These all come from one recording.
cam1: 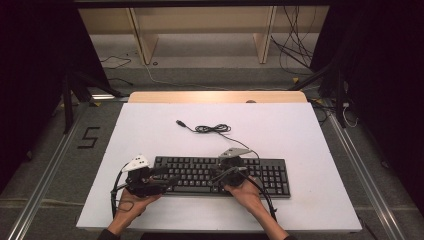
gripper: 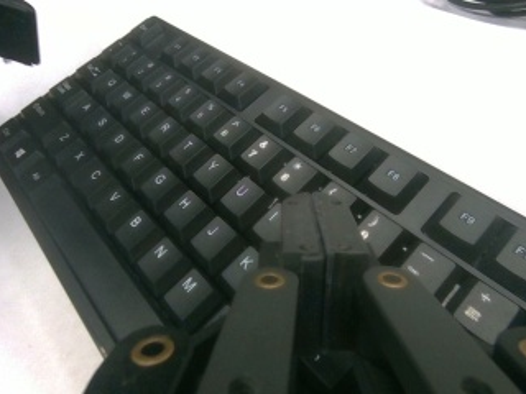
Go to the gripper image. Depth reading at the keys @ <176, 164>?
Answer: 15.7 cm.
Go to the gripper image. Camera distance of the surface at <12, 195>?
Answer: 17.9 cm.
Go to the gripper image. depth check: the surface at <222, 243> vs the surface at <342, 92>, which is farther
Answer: The surface at <342, 92>.
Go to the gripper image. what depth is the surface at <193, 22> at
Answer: 25.4 cm.
